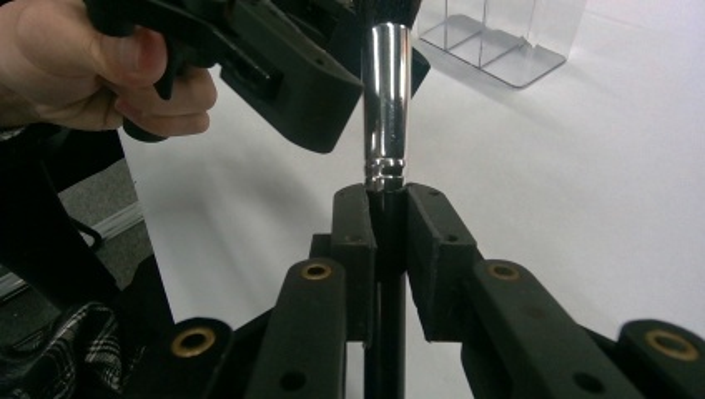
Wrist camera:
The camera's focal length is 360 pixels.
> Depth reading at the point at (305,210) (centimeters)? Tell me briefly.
Looks like 25.0 centimeters.
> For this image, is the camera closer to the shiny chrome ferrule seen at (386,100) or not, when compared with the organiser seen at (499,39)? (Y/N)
Y
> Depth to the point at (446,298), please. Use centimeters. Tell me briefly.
7.4 centimeters, roughly.
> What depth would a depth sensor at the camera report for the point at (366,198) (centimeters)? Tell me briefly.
Estimated at 8.7 centimeters.
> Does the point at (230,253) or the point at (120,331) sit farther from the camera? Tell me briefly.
The point at (120,331), by depth.
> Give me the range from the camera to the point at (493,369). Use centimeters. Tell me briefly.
6.2 centimeters or so.
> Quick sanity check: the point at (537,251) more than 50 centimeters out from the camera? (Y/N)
N
